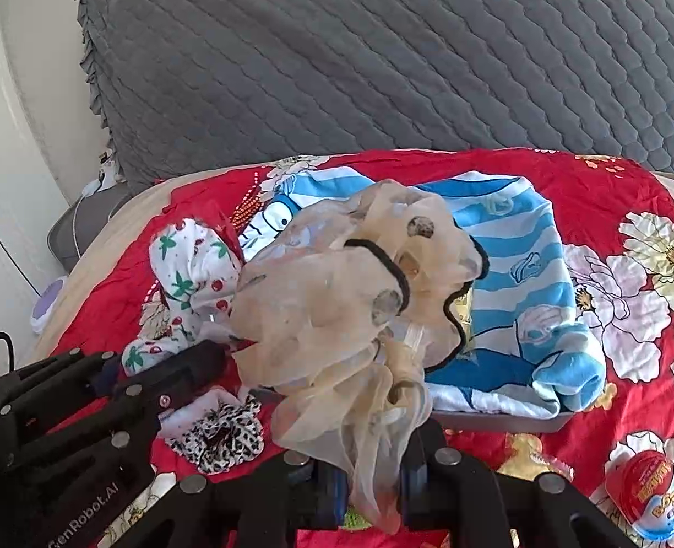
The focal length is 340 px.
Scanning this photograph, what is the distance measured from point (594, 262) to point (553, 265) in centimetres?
9.5

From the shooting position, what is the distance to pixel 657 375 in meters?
0.163

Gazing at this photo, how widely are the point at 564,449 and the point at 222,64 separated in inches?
28.10

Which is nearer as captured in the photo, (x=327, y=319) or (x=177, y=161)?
(x=327, y=319)

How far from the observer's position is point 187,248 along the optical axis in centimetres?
14.3

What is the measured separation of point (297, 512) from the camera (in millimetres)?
61

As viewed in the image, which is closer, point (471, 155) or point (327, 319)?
point (327, 319)

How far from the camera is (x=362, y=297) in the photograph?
0.069 metres

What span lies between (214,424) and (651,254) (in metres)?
0.444

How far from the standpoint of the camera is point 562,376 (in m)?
0.146

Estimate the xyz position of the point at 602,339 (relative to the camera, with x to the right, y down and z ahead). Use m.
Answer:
(0.211, 0.049, 0.206)

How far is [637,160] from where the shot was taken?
416 millimetres

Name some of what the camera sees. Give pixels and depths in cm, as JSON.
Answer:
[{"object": "blue striped garment", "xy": [515, 272], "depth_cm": 26.6}]

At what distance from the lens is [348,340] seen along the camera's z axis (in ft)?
0.219

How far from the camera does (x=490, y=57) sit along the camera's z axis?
0.419 metres

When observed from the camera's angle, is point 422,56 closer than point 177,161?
Yes

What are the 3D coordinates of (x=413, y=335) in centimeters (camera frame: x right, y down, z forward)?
(1.9, 1.5, 8.1)

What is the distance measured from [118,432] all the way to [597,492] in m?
0.253
